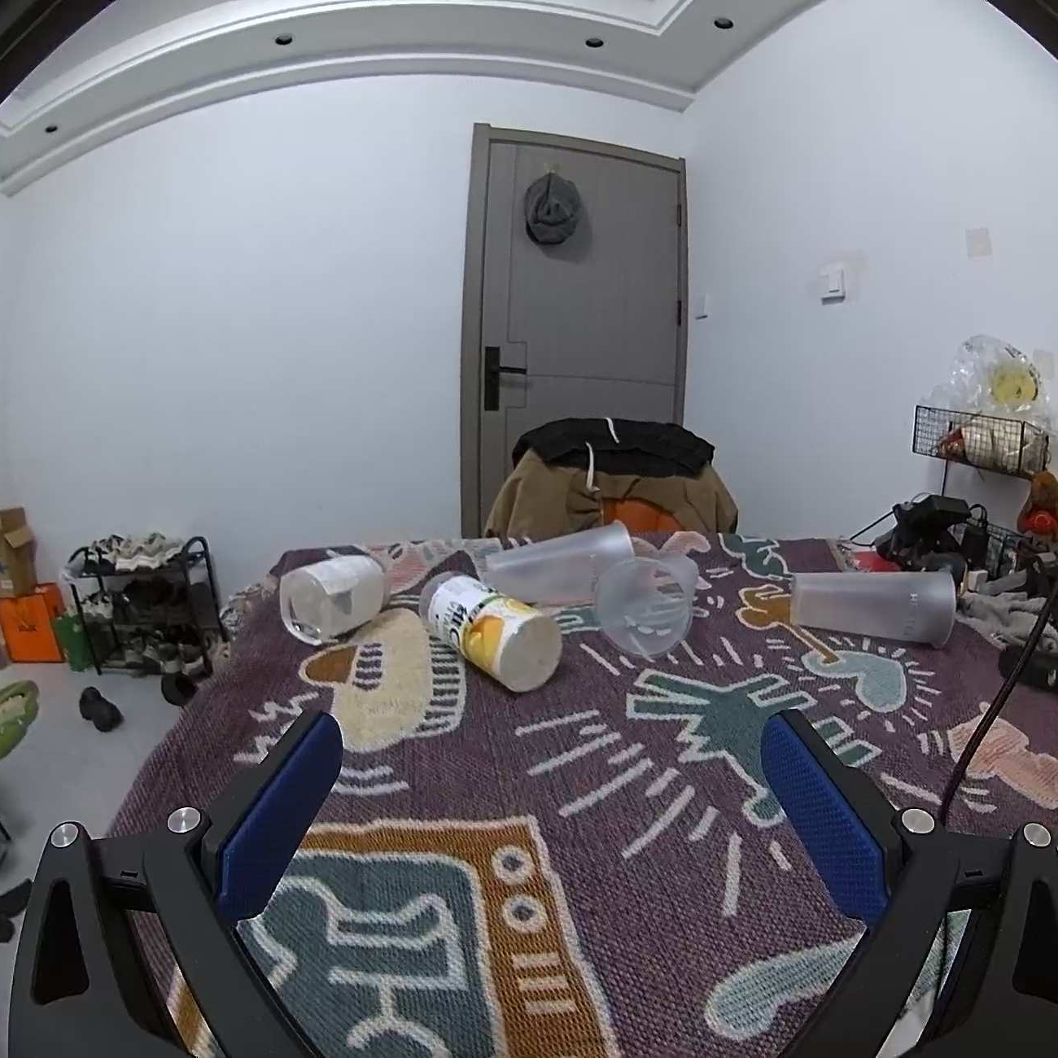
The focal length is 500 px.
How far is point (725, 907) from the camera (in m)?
0.191
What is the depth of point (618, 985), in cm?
15.4
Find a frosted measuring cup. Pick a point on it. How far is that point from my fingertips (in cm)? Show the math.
Where the fingertips would meet: pixel (547, 696), depth ≈ 13.1 cm
Frosted measuring cup: pixel (559, 570), depth ≈ 52.0 cm
Ahead = object depth − fingertip depth = 52.0 − 13.1 = 38.9 cm
Right of the fingertips ≈ 1.2 cm
Down from the fingertips ≈ -2.9 cm
Distance = √(ahead² + right² + down²) = √(38.9² + 1.2² + (-2.9)²) = 39.0 cm
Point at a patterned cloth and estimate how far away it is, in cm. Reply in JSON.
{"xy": [577, 868], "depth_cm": 21.7}
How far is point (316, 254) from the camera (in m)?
1.391
